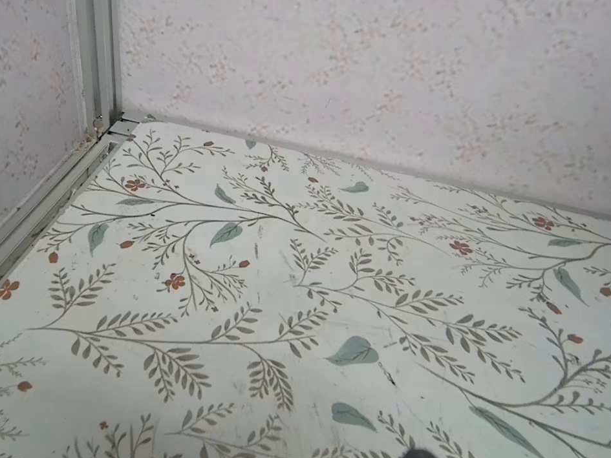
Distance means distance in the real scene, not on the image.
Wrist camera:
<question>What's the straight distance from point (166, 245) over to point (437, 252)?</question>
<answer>20.5 centimeters</answer>
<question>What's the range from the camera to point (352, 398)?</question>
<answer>24.8 centimeters</answer>
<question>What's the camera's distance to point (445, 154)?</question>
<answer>47.5 centimeters</answer>
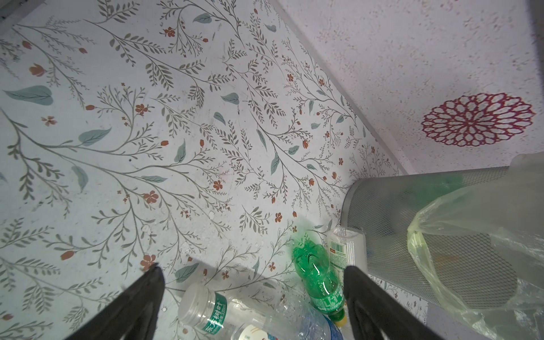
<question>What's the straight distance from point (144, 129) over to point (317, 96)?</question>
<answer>34.2 centimeters</answer>
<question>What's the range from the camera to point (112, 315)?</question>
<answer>6.3 centimeters</answer>
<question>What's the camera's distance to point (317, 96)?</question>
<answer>41.9 centimeters</answer>
